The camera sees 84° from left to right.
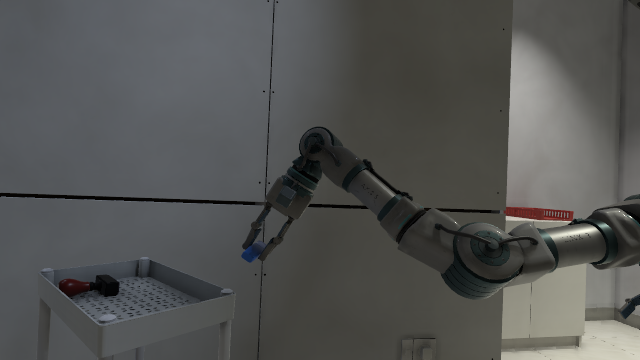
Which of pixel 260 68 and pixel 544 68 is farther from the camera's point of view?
pixel 544 68

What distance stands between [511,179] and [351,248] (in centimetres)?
197.7

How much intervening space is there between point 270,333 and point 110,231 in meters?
0.597

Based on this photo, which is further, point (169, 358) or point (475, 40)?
point (475, 40)

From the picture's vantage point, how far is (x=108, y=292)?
59.6 cm

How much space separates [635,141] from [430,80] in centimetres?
249.8

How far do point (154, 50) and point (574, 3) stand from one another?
315.7cm

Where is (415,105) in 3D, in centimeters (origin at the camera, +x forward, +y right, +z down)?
(125.1, 33.5, -26.2)

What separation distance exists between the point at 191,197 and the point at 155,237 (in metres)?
0.165

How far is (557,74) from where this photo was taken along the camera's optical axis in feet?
9.004

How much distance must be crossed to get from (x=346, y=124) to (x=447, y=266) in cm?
76.2

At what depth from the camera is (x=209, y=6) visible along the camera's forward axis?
1148mm

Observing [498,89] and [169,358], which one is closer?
[169,358]

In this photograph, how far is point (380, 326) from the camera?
1.223m

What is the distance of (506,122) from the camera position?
1304 mm

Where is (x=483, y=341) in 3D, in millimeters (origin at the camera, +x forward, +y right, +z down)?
(1281, 588, 581)

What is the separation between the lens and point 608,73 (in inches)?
111.57

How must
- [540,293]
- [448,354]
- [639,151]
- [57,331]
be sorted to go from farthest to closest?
[639,151] > [540,293] > [448,354] > [57,331]

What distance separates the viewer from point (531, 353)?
2.157m

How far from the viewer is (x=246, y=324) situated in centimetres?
115.5

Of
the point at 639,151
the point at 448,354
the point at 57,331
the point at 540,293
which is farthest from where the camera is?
the point at 639,151

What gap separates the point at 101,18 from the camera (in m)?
1.098

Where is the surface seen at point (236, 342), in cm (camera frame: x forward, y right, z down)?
(115.0, -26.9, 52.4)
